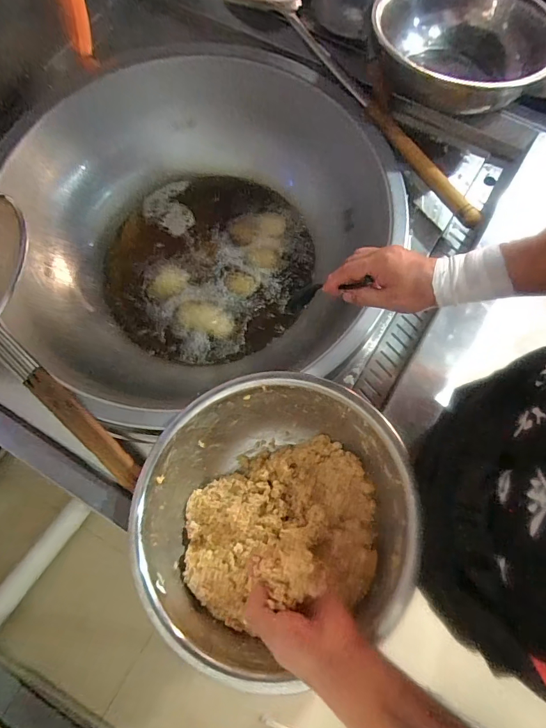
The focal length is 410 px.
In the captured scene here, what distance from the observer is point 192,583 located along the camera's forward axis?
542 millimetres

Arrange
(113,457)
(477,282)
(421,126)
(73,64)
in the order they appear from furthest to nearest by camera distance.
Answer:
(73,64), (421,126), (113,457), (477,282)

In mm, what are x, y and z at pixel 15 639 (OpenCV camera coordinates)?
(-776, 833, 1260)

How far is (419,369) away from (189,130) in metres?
0.732

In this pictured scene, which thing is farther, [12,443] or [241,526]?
[12,443]

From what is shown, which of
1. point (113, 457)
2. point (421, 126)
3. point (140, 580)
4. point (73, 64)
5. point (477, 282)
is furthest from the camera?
point (73, 64)

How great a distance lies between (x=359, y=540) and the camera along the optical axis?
1.746ft

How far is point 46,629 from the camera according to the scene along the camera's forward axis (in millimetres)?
1308

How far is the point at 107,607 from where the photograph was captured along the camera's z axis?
1412 mm

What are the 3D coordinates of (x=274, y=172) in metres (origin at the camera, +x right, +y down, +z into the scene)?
(0.006, -0.427, 0.941)

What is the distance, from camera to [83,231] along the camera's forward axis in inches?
36.01

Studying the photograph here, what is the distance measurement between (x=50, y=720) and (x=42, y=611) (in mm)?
295

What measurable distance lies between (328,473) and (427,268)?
12.07 inches

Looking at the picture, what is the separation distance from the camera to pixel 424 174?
0.765 meters

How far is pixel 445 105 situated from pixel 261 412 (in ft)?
2.138

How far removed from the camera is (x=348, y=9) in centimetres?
81.5

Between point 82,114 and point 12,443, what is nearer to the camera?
point 12,443

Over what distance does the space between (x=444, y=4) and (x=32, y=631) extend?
192.8 cm

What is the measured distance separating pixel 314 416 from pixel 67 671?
126.2cm

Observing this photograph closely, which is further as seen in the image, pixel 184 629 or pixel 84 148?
pixel 84 148

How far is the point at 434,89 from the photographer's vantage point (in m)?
0.730

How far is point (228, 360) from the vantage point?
2.824 feet

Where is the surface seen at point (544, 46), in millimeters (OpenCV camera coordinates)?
(493, -574, 747)
